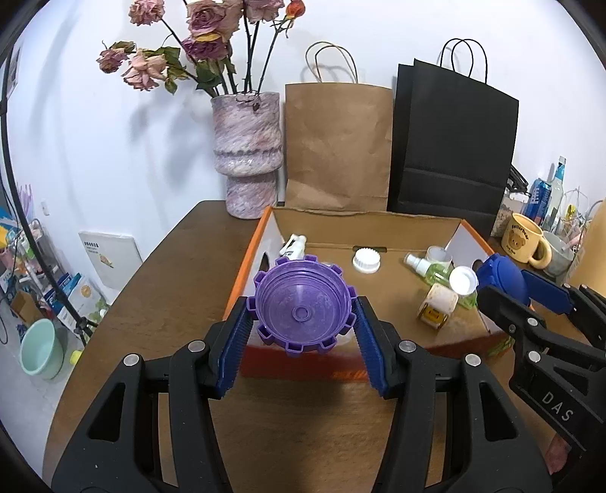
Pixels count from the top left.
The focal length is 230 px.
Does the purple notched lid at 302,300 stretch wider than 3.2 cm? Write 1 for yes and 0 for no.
1

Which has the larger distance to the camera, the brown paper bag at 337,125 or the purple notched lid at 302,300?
the brown paper bag

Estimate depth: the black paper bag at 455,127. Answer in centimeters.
30.4 cm

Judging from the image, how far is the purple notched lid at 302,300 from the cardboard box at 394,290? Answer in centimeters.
21.5 cm

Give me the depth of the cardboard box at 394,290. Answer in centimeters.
29.1 cm

